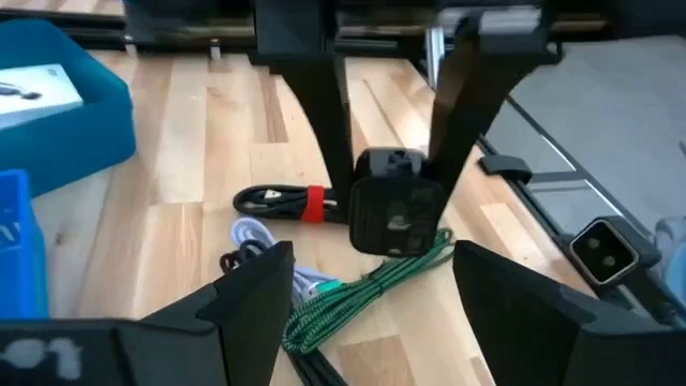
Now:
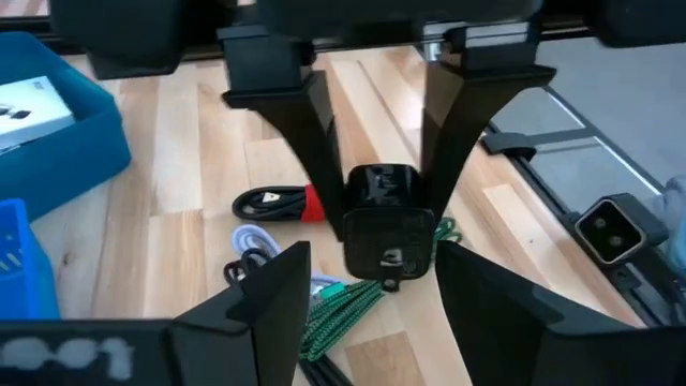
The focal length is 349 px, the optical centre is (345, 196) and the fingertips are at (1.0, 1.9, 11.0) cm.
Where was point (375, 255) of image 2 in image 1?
[382, 223]
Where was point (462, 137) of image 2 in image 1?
[473, 119]
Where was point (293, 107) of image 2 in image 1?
[315, 68]
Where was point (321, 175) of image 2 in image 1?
[332, 151]
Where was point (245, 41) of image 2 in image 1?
[278, 6]
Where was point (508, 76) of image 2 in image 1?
[520, 53]
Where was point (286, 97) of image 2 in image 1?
[311, 57]
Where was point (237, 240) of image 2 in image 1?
[236, 232]
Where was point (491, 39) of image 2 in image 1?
[504, 25]
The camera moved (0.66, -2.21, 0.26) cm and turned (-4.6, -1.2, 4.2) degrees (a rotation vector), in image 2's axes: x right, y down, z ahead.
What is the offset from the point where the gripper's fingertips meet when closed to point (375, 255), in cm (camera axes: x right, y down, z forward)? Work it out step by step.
Same point in image 1: (382, 223)
Lens distortion: small
Without the rotation = (382, 223) rotated by (4.6, 1.2, -4.2) degrees = (390, 192)
Shift in y = 192 − 255 = -63 px
Pixels from centre = 192 − 196 = -4 px
Depth = (focal length × move down − pixels from centre × move ahead) / shift = (349 × (-2.21) − (-4) × 0.26) / (-63) = (-771.29 − (-1.04)) / (-63) = -770.25 / (-63) = 12.2 cm
Right of the camera = (x − centre x) × depth / focal length = (375 − 345) × 12.2 / 349 = 1.0 cm
Down from the camera = (y − centre y) × depth / focal length = (255 − 196) × 12.2 / 349 = 2.1 cm
From the fingertips = (right, down, depth) − fingertips = (1.0, 2.1, 12.2) − (1.0, 1.9, 11.0) = (0.0, 0.2, 1.2) cm
Would the fingertips close on that exact spot? maybe
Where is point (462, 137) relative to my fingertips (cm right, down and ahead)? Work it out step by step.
Same point in image 1: (473, 119)
Lens distortion: small
Without the rotation = (473, 119) rotated by (4.6, 1.2, -4.2) degrees = (477, 78)
Shift in y = 78 − 137 = -59 px
Pixels from centre = 78 − 196 = -118 px
Depth = (focal length × move down − pixels from centre × move ahead) / shift = (349 × (-2.21) − (-118) × 0.26) / (-59) = (-771.29 − (-30.68)) / (-59) = -740.61 / (-59) = 12.6 cm
Right of the camera = (x − centre x) × depth / focal length = (462 − 345) × 12.6 / 349 = 4.2 cm
Down from the camera = (y − centre y) × depth / focal length = (137 − 196) × 12.6 / 349 = -2.1 cm
From the fingertips = (right, down, depth) − fingertips = (4.2, -2.1, 12.6) − (1.0, 1.9, 11.0) = (3.2, -4.0, 1.6) cm
Would the fingertips close on that exact spot? no
